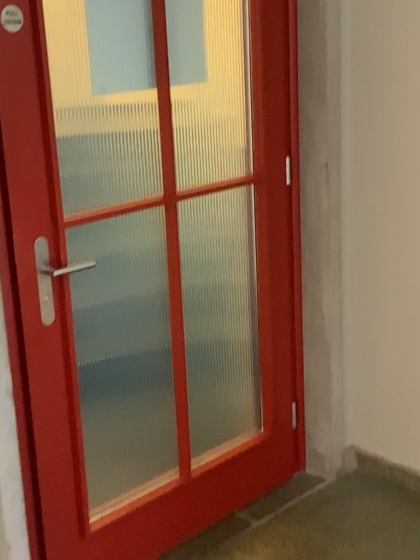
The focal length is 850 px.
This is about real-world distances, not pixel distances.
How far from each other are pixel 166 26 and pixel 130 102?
9.5 inches

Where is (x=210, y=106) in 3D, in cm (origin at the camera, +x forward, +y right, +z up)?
(251, 0, 51)

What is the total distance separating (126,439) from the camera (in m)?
2.49

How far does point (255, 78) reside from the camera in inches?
101

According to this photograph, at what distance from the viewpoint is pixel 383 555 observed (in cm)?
260

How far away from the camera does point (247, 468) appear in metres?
2.87

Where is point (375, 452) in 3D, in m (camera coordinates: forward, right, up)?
(3.05, 0.58, -0.60)

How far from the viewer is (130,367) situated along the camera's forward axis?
2474 millimetres

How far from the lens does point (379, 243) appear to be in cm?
285

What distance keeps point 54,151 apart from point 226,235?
30.1 inches

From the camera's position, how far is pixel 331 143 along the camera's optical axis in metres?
2.75

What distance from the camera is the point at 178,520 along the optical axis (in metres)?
2.67

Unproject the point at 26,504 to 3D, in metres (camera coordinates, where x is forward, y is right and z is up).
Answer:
(2.13, -0.46, -0.56)

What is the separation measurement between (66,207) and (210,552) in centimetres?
119

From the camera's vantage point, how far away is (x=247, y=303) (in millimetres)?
2759
